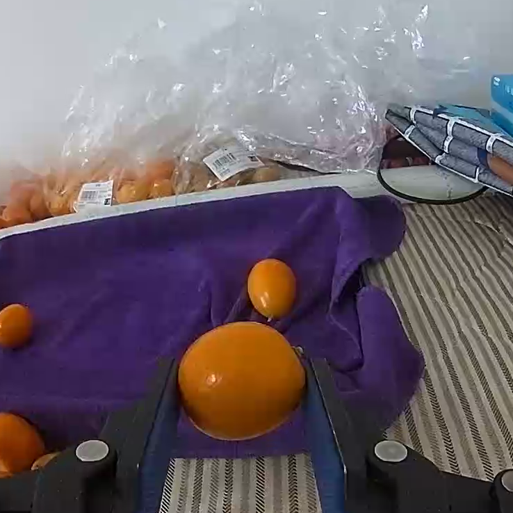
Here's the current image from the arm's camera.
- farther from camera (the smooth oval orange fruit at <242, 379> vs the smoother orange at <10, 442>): The smoother orange
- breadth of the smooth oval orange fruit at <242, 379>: 3.2 cm
